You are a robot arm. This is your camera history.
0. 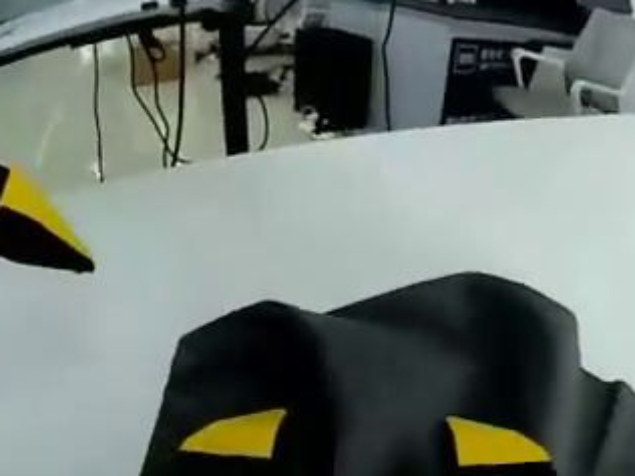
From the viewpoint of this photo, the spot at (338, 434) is 4.6 inches away.
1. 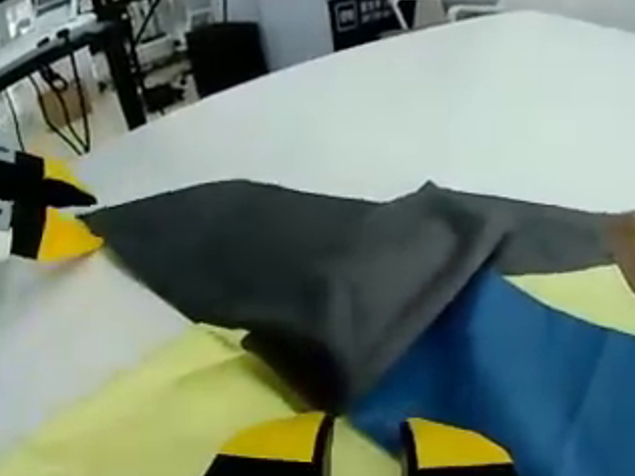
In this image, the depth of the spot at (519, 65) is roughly 17.1 inches.
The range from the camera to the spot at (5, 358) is 7.2 inches.
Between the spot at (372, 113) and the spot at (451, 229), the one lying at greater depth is the spot at (372, 113).
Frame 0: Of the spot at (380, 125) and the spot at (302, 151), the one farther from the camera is the spot at (380, 125).
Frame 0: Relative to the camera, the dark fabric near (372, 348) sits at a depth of 5.3 inches.
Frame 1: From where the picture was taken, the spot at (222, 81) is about 91.4 inches away.
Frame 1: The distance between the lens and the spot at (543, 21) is 26.2 inches.
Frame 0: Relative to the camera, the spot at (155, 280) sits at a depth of 8.4 inches.
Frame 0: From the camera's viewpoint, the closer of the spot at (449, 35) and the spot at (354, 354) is the spot at (354, 354).
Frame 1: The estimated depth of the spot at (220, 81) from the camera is 91.5 inches.
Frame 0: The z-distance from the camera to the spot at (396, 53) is 76.2 inches.
